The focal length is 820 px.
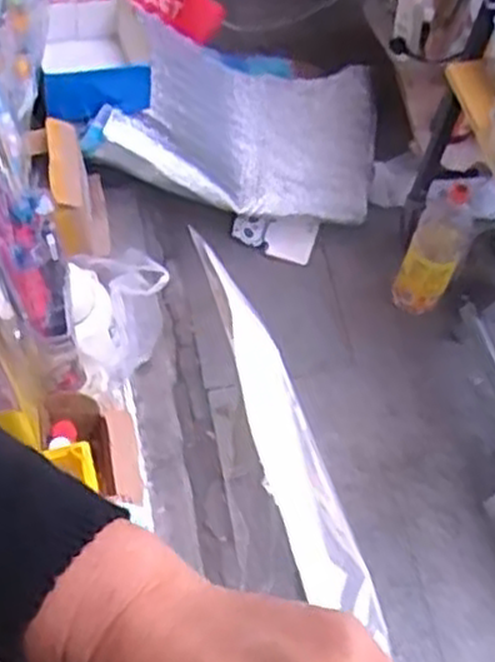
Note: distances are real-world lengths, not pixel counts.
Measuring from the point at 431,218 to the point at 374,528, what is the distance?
53.2 cm

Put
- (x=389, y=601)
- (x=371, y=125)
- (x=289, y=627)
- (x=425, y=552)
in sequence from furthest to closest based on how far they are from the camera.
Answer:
1. (x=371, y=125)
2. (x=425, y=552)
3. (x=389, y=601)
4. (x=289, y=627)

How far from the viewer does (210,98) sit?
1673 mm

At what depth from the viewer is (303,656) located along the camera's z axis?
0.229m

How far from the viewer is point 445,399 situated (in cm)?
151.9

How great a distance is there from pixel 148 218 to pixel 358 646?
4.704 ft

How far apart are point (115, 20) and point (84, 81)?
0.236m

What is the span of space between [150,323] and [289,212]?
39.2 centimetres

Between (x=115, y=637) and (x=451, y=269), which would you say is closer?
(x=115, y=637)

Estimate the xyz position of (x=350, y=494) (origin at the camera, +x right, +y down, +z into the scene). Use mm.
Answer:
(167, 267, 1344)

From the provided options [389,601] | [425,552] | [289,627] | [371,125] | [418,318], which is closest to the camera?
[289,627]

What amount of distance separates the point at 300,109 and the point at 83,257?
0.623 metres

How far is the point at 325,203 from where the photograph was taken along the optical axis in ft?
5.485

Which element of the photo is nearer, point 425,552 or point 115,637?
point 115,637

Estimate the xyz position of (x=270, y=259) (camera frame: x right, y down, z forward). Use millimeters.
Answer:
(45, -143, 1665)

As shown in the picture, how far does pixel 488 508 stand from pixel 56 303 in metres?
0.845

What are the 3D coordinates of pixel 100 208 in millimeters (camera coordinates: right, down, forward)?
(-264, -219, 1474)

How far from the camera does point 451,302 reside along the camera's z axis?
5.037ft

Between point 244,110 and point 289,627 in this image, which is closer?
point 289,627

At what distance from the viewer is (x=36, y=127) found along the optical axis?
1389mm

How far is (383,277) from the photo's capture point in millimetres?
1629

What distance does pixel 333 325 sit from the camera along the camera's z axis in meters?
1.614

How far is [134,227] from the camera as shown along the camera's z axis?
1622 millimetres
